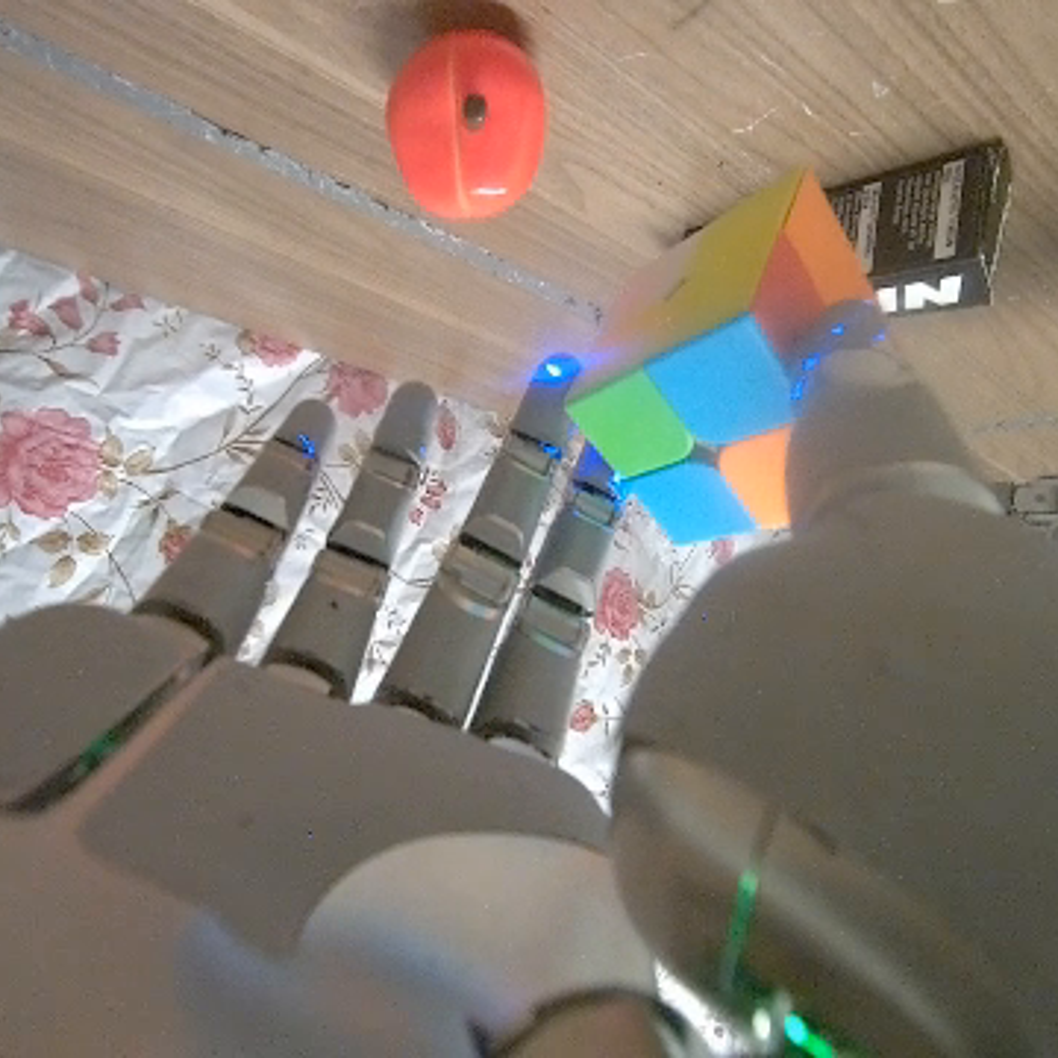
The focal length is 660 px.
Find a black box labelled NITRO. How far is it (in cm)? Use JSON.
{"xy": [921, 216], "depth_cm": 26.5}
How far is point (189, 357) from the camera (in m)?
0.557
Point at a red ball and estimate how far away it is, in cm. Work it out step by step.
Location: (465, 116)
Edges: (389, 137), (546, 111)
Size in pixels = √((546 − 389)² + (137 − 111)²) = 159 px
Actual size ≈ 5.7 cm
Depth = focal length × actual size ÷ size in pixels = 660 × 5.7 ÷ 159 = 23.7 cm
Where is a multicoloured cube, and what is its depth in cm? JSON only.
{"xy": [733, 312], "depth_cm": 11.8}
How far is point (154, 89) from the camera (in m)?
0.294
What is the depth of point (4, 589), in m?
0.494
